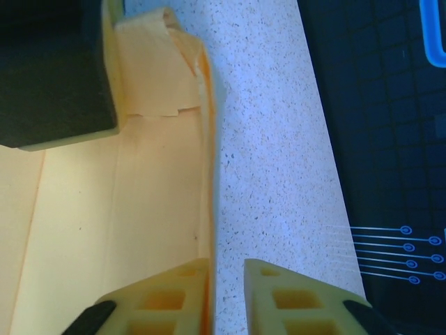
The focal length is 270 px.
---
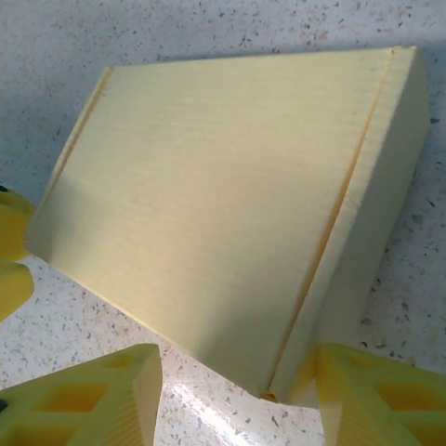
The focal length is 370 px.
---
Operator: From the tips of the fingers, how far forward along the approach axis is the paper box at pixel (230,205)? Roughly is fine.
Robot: About 4 cm.
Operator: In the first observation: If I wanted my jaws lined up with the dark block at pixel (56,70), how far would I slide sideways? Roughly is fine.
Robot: 4 cm to the left.
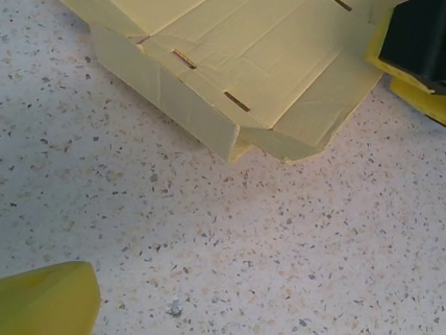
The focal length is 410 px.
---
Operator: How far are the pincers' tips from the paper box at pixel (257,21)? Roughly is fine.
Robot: About 25 cm.
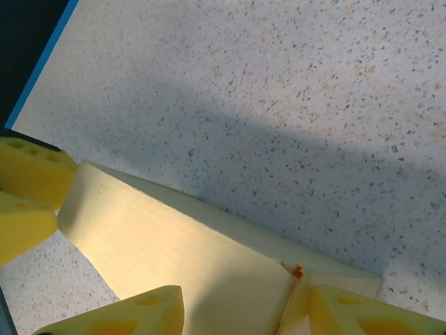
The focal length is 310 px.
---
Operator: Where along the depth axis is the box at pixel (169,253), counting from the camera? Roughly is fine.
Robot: About 12 cm.
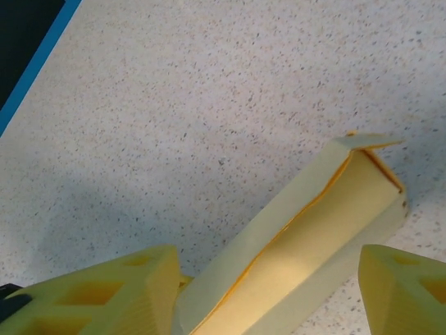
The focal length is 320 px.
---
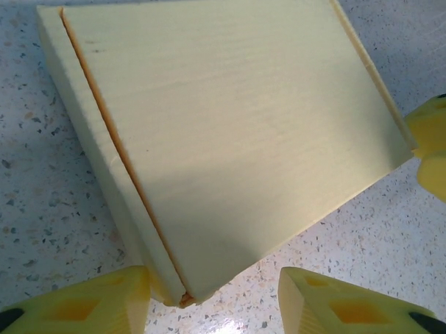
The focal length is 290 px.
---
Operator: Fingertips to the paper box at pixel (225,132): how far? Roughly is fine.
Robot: About 5 cm.
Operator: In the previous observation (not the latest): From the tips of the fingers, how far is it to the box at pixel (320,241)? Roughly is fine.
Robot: About 7 cm.
